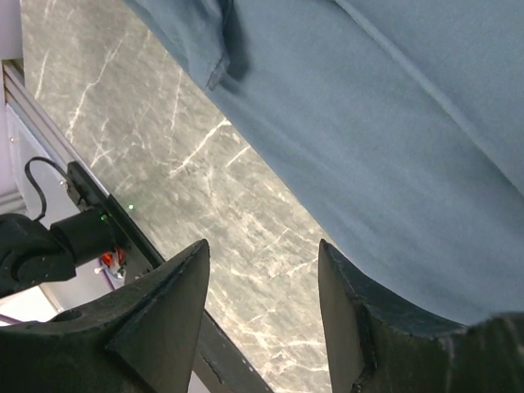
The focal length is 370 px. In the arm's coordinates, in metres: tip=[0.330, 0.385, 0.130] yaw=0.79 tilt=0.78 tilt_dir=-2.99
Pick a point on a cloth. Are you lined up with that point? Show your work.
Cloth: pixel (419, 120)
Going straight down, the gripper lands at: (382, 172)
Gap right in the picture ≈ 0.018 m
Gap up in the picture ≈ 0.035 m
Picture right, in the arm's axes = (cos(yaw), sin(yaw)) = (cos(0.79), sin(0.79)) = (0.704, 0.710)
Picture up, in the arm's axes = (-sin(yaw), cos(yaw)) = (-0.710, 0.704)
Move = gap right * picture right + gap up * picture up = 0.018 * (0.704, 0.710) + 0.035 * (-0.710, 0.704) = (-0.012, 0.037) m
Target = tip + move = (0.330, 0.385) + (-0.012, 0.037) = (0.318, 0.422) m
Distance to move = sqrt((-0.012)^2 + 0.037^2) = 0.039 m
Lined up (within 0.02 m)? 0.039 >= 0.02, so no
